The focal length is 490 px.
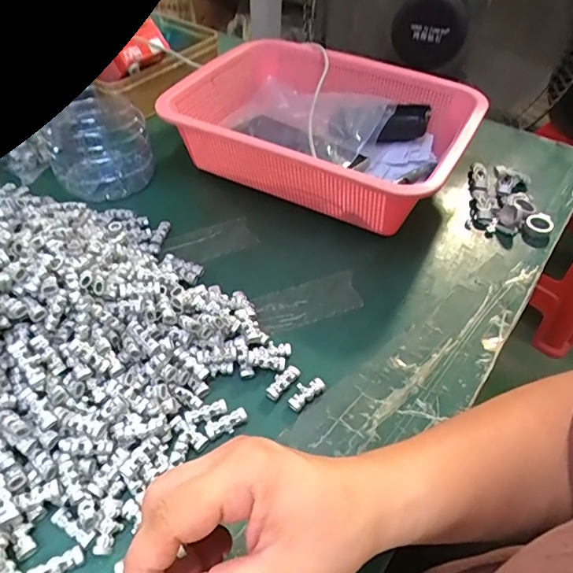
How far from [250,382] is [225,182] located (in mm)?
253

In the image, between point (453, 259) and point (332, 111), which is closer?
point (453, 259)

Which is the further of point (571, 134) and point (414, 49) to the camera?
point (571, 134)

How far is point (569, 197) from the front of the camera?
1.727 feet

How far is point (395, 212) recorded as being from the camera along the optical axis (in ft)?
1.43

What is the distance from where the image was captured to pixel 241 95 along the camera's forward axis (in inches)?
23.30

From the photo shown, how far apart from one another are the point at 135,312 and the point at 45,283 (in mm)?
66

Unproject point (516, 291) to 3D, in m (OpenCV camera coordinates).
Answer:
(0.207, 0.005, 0.437)

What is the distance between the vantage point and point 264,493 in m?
0.20

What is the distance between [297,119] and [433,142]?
16.3 cm

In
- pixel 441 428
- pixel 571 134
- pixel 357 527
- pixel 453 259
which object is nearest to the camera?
pixel 357 527

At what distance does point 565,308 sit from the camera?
1219 millimetres

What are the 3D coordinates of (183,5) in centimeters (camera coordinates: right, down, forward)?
(-35.8, -98.1, 169.2)

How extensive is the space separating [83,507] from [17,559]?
4.3cm

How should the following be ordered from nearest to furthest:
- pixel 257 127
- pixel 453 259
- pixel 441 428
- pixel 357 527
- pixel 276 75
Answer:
pixel 357 527
pixel 441 428
pixel 453 259
pixel 257 127
pixel 276 75

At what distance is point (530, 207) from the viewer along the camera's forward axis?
49.3 centimetres

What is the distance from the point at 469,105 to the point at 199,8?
189.6 centimetres

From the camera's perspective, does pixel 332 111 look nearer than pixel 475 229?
No

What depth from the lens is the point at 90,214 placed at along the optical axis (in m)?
0.47

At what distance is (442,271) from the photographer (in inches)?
17.90

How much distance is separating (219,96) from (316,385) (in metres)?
0.37

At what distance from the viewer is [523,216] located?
19.25 inches

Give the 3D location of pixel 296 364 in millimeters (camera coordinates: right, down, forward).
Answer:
(8, 61, 379)
